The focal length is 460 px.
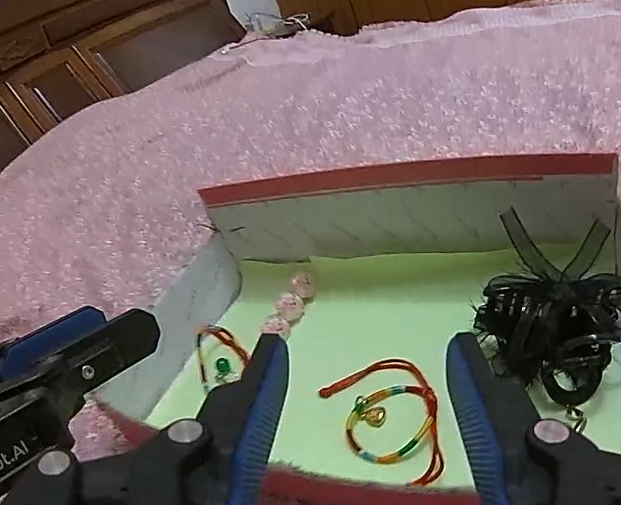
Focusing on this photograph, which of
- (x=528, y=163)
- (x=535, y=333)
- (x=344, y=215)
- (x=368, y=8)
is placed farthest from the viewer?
(x=368, y=8)

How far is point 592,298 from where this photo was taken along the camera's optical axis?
0.18 meters

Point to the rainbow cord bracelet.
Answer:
(390, 417)

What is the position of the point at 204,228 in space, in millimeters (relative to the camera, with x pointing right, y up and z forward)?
(-105, 23, 450)

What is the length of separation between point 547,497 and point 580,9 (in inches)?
42.74

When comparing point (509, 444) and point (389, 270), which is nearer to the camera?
point (509, 444)

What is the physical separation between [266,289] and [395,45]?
31.00 inches

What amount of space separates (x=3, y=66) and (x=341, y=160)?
1.10 m

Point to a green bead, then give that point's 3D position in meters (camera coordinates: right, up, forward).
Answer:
[220,363], at (-0.059, -0.071, 0.289)

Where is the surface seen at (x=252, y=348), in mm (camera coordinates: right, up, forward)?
(-39, -63, 297)

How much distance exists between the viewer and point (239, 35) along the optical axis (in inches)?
65.78

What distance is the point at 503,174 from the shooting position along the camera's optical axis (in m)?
0.22

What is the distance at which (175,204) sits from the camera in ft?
1.62

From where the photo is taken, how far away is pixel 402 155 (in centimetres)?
41.0

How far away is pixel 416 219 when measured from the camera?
0.27 m

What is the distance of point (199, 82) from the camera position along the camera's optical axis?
98.1 cm

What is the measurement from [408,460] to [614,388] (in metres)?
0.10

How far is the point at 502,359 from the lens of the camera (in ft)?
0.69

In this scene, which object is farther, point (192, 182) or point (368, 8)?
point (368, 8)
